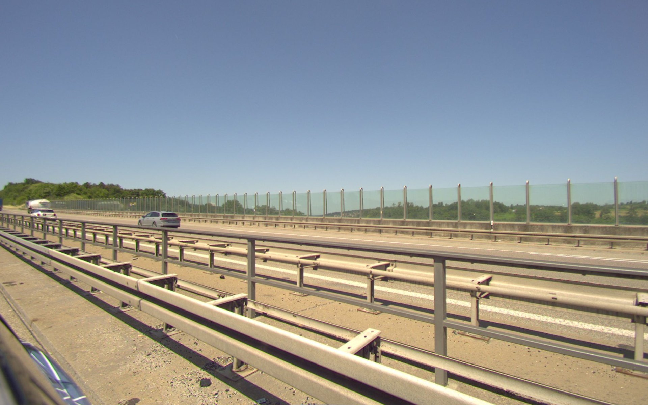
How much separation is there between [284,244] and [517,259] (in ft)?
32.0

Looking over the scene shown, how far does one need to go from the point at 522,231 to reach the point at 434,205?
5686 millimetres

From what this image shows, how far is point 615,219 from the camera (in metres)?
17.4

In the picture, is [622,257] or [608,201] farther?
[608,201]

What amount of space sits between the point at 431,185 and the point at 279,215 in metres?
16.1

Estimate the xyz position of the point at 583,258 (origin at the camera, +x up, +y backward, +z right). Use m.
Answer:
(-2.13, -12.88, 10.11)

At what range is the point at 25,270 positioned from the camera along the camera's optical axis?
301 inches

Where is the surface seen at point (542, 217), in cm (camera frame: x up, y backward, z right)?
(-94, -1956, 1299)

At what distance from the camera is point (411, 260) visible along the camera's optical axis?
11.3m

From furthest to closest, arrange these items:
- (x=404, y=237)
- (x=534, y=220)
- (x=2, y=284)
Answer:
(x=404, y=237)
(x=534, y=220)
(x=2, y=284)

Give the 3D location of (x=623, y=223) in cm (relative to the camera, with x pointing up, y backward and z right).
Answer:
(-113, -1717, 1553)

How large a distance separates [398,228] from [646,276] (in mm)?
15732

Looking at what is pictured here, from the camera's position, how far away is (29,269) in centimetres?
770

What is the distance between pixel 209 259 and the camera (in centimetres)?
1007

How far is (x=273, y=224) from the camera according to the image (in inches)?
1303

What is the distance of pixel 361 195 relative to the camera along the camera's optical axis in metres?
27.9

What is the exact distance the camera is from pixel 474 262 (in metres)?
11.2

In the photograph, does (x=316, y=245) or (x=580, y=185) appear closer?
(x=316, y=245)

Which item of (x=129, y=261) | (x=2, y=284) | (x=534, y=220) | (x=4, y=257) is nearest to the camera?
(x=2, y=284)

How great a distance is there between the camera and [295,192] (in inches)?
1306

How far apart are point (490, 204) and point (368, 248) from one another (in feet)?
36.3

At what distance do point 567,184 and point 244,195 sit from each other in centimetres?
2967

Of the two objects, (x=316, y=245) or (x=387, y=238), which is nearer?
(x=316, y=245)
